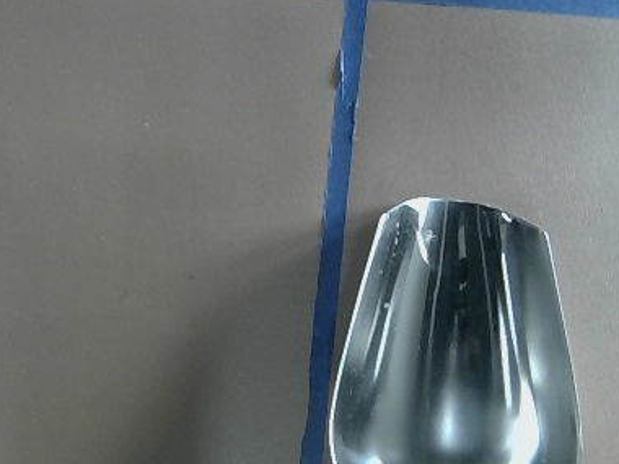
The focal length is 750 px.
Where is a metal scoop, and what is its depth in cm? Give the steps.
Pixel: (453, 425)
Endpoints: (331, 415), (577, 415)
Size in pixels = 577 - 331 = 246 px
Actual size ≈ 9.6 cm
Distance = focal length * actual size / size in pixels = 750 * 9.6 / 246 = 29.3 cm
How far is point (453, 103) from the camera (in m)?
0.334
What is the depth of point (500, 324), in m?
0.310
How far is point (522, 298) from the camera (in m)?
0.310
